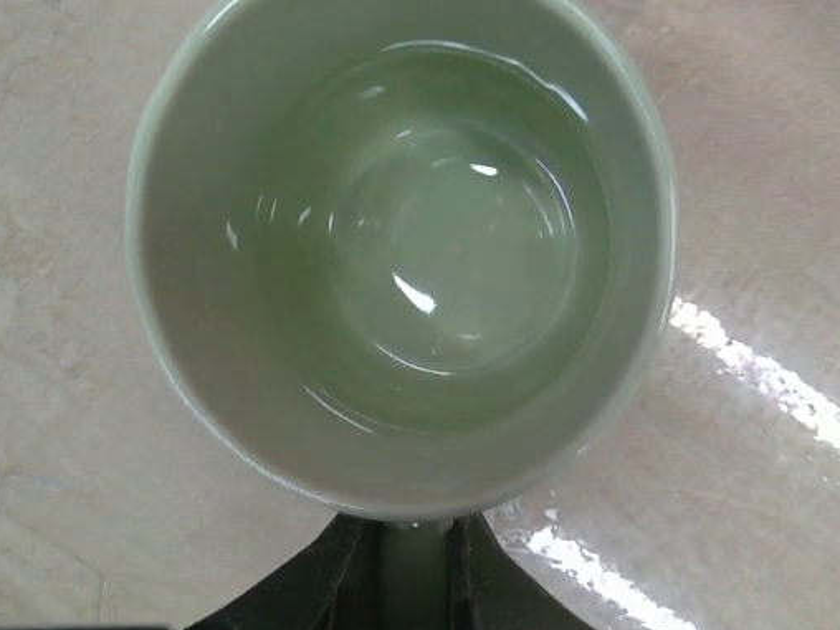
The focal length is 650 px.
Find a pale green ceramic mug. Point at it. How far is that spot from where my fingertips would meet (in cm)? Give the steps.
Where the fingertips would meet: pixel (417, 508), depth ~ 14.8 cm
Pale green ceramic mug: pixel (400, 207), depth ~ 16.7 cm
Ahead = object depth - fingertip depth = 16.7 - 14.8 = 1.9 cm
Right of the fingertips ~ -0.5 cm
Down from the fingertips ~ -7.5 cm
Distance = sqrt(ahead**2 + right**2 + down**2) = sqrt(1.9**2 + (-0.5)**2 + (-7.5)**2) = 7.8 cm
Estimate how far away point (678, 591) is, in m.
0.20
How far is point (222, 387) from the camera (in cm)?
11.2
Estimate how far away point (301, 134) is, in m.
0.13
